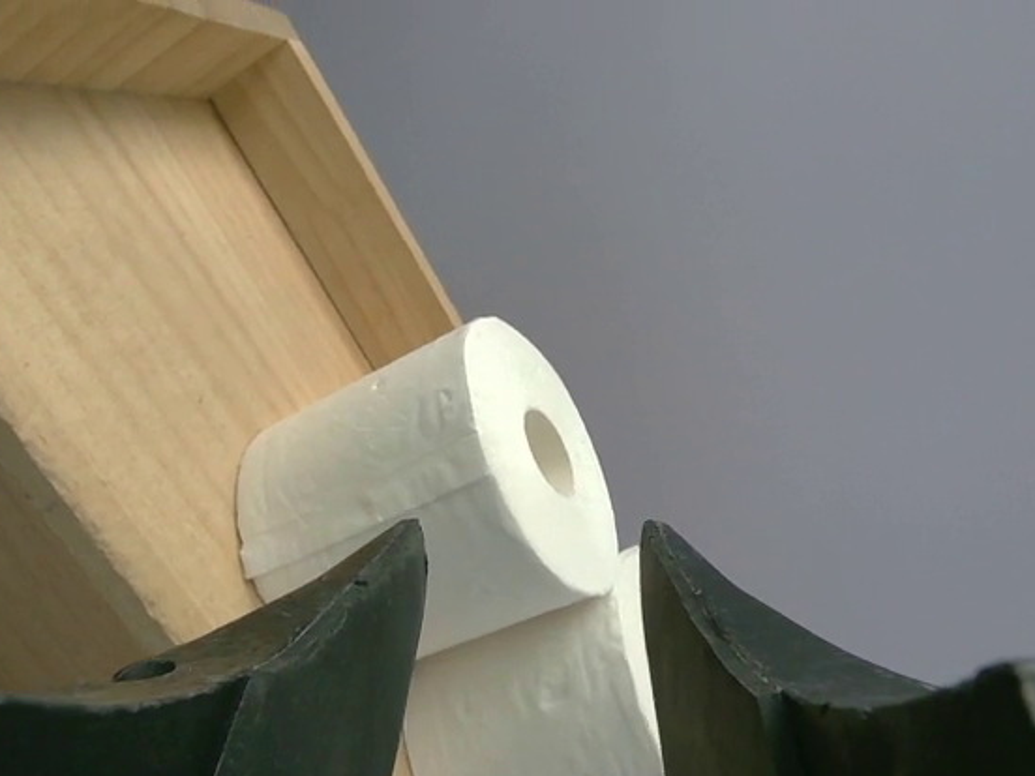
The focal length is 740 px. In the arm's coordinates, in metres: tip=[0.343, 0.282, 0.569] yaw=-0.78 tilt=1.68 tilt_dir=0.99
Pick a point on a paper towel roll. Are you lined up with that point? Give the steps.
Paper towel roll: pixel (464, 439)
Going straight down, the gripper lands at: (99, 719)
Gap right in the picture ≈ 0.014 m
Gap up in the picture ≈ 0.074 m
Picture right, in the arm's axes = (cos(yaw), sin(yaw)) = (cos(-0.78), sin(-0.78)) = (0.711, -0.703)
Picture up, in the arm's axes = (-sin(yaw), cos(yaw)) = (0.703, 0.711)
Move = gap right × picture right + gap up × picture up = 0.014 × (0.711, -0.703) + 0.074 × (0.703, 0.711) = (0.062, 0.043) m
New position = tip + move = (0.343, 0.282) + (0.062, 0.043) = (0.405, 0.325) m
Distance to move = √(0.062² + 0.043²) = 0.075 m
Lined up (within 0.02 m)? 0.075 ≥ 0.02, so no
